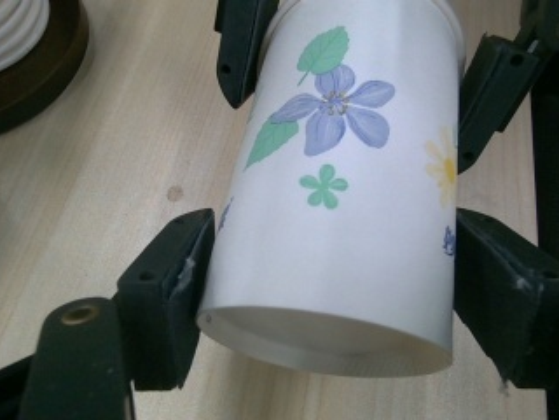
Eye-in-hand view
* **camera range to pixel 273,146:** 2.8 inches
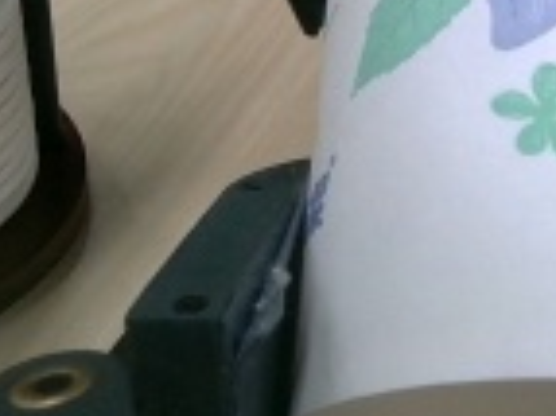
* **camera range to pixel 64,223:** 9.0 inches
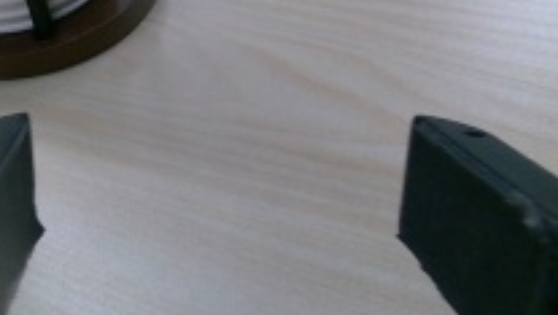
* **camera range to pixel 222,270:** 6.0 inches
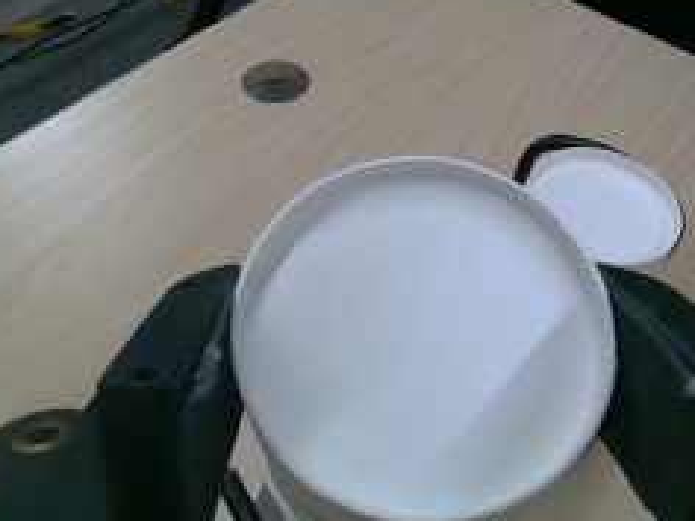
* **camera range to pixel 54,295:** 13.9 inches
